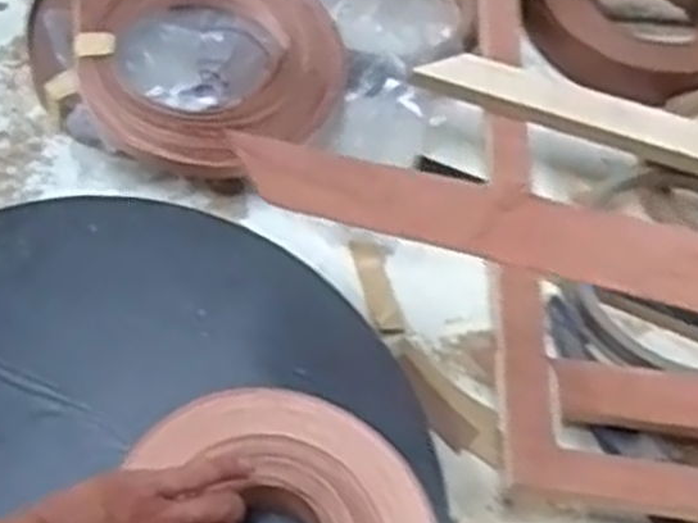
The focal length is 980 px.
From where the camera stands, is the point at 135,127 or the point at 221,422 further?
the point at 135,127

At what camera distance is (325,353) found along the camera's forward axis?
2.436 ft

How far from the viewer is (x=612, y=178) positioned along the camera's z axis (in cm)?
85.4

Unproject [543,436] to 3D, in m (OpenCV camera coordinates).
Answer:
(0.116, 0.109, 0.686)

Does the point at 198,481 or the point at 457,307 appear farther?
the point at 457,307

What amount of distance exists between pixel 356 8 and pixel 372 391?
0.36m

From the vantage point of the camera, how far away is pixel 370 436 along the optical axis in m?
0.67

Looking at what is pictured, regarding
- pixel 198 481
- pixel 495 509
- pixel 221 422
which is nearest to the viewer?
pixel 198 481

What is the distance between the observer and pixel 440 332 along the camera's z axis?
798 millimetres

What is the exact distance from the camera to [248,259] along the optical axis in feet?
2.53

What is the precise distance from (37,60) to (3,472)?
37.0 cm

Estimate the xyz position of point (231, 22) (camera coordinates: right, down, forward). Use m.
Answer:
(-0.107, -0.217, 0.879)

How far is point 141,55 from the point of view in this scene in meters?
0.83

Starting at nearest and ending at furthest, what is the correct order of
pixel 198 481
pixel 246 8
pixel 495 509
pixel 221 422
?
pixel 198 481, pixel 221 422, pixel 495 509, pixel 246 8

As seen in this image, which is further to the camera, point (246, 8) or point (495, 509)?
point (246, 8)

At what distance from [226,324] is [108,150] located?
183mm

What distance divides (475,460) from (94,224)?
0.33m

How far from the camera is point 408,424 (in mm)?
725

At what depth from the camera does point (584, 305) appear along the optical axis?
0.79m

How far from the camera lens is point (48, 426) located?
689mm

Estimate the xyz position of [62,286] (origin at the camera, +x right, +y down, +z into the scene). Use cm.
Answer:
(-22.2, 2.1, 74.2)

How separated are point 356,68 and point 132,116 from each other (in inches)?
8.07

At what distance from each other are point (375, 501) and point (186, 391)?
0.16 m
